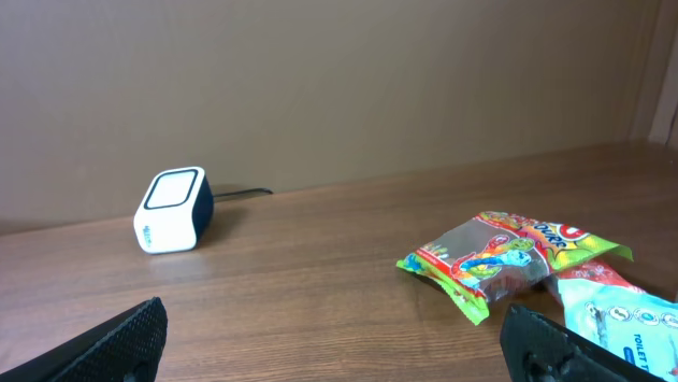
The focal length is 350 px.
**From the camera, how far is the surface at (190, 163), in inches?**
24.4 inches.

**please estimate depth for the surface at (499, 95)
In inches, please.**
23.1 inches.

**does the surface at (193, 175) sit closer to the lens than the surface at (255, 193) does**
Yes.

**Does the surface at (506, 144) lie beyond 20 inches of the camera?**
Yes.

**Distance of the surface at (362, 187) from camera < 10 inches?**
No.

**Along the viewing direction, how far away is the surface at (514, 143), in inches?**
24.7 inches.

